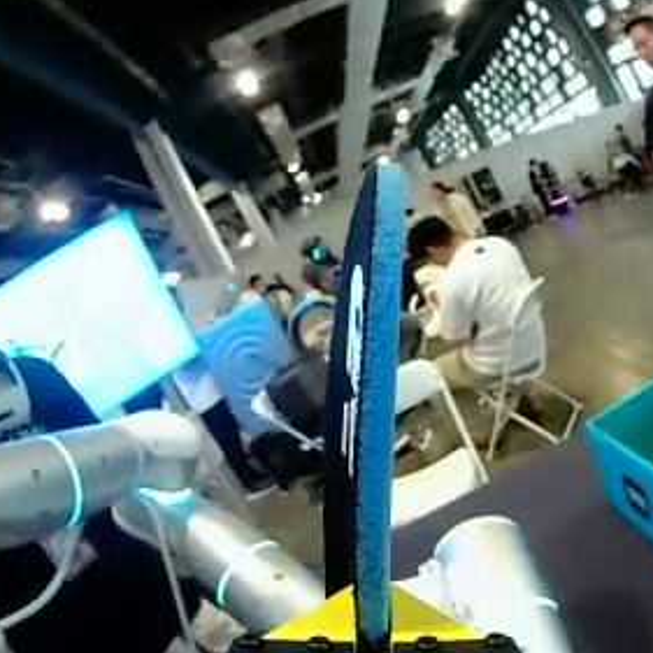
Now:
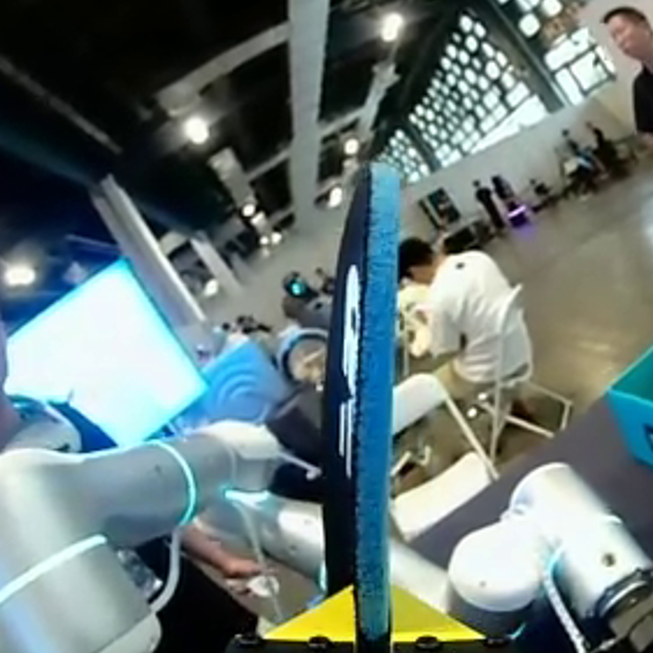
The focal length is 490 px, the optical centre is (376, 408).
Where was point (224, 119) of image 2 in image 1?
[276, 75]
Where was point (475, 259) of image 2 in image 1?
[496, 245]
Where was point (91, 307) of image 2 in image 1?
[90, 260]
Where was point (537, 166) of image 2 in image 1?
[587, 157]
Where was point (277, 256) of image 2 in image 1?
[316, 216]
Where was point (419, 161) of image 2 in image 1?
[469, 138]
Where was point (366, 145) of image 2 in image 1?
[417, 116]
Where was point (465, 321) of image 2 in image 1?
[479, 310]
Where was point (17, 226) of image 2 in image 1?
[55, 163]
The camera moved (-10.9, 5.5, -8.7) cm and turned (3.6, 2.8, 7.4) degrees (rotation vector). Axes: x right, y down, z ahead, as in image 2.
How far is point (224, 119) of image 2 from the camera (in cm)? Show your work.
Same point in image 1: (276, 75)
Lens distortion: too large to triangulate
Depth: about 581.2 cm
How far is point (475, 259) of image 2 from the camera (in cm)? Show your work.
Same point in image 1: (496, 245)
Lens distortion: too large to triangulate
Depth: about 220.7 cm
